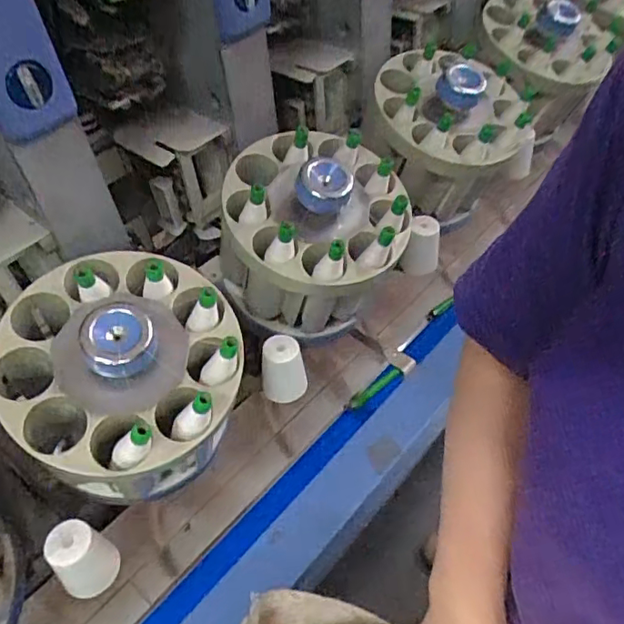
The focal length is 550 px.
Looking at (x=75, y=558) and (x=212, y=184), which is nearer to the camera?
(x=75, y=558)

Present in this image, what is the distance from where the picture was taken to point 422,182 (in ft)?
2.740

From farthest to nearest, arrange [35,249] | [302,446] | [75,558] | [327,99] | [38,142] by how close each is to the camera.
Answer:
[302,446] → [327,99] → [35,249] → [38,142] → [75,558]

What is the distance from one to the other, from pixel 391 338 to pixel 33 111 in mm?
1064

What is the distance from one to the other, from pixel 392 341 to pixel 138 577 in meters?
0.829

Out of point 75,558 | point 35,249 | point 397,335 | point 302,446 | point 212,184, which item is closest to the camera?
point 75,558

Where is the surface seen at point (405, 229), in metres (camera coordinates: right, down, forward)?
(0.123, -0.109, 0.730)

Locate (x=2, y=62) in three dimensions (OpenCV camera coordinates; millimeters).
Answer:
(-317, -256, 566)

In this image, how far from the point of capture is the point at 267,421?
1.167 metres

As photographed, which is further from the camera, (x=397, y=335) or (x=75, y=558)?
(x=397, y=335)

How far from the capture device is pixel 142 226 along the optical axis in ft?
2.995

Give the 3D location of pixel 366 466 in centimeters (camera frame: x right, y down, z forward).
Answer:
(10.0, 28.6, 102.3)

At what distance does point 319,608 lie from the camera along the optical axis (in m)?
0.551

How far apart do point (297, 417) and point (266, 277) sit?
0.592 meters

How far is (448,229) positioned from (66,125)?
64.0 cm

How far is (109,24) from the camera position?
691mm

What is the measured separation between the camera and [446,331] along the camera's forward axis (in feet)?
4.060

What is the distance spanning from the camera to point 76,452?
1.754ft

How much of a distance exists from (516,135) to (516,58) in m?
0.194

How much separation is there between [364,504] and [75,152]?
751mm

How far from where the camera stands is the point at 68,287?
0.603m

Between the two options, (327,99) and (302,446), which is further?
(302,446)

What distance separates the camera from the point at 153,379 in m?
0.568
